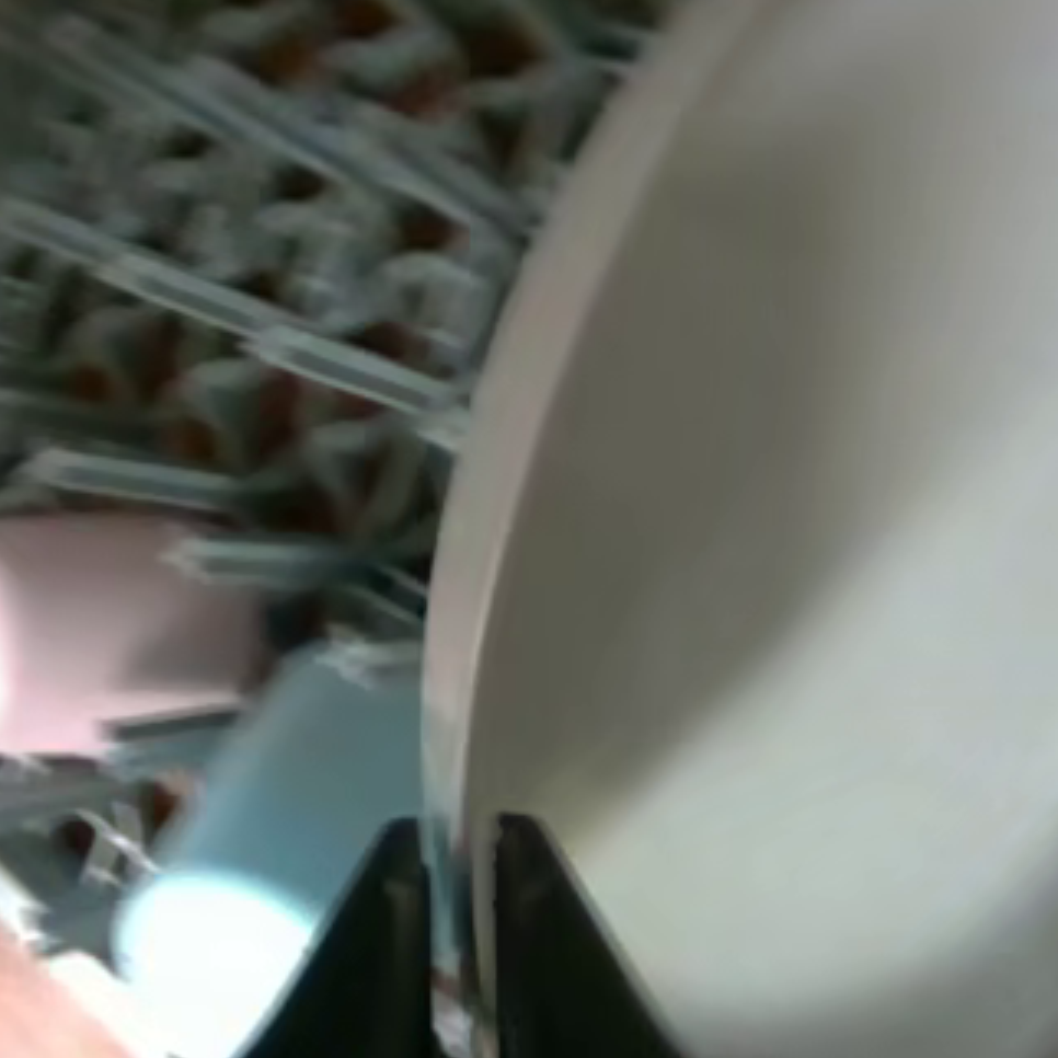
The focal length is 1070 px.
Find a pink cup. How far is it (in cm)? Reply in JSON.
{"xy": [44, 625], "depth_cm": 25.7}
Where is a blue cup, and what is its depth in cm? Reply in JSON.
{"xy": [254, 885], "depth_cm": 20.4}
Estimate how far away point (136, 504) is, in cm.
31.8
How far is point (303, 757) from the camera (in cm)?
22.8
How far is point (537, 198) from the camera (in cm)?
30.3
